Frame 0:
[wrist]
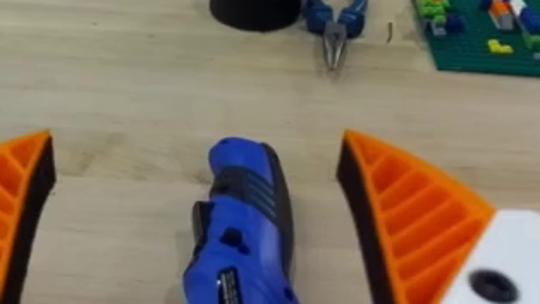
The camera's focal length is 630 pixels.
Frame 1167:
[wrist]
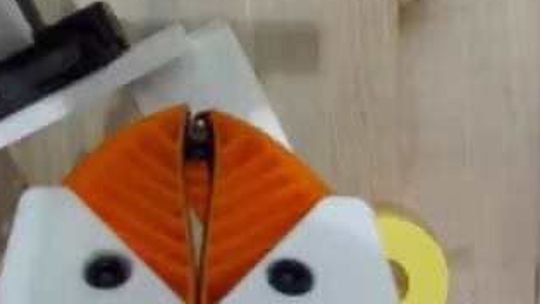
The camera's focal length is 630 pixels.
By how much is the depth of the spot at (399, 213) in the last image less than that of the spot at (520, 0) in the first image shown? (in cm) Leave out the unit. 19.7
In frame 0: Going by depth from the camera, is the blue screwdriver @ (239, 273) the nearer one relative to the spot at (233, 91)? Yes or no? yes
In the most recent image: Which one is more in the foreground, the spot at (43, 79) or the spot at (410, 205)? spot at (43, 79)
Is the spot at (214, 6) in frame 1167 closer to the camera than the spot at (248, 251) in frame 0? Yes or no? no
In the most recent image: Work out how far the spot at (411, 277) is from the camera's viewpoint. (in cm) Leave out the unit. 42.5
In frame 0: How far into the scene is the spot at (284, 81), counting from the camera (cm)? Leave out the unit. 51.0
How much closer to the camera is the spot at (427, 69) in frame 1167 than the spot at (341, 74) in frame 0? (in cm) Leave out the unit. 11.1
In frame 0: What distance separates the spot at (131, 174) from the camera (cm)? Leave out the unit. 41.1
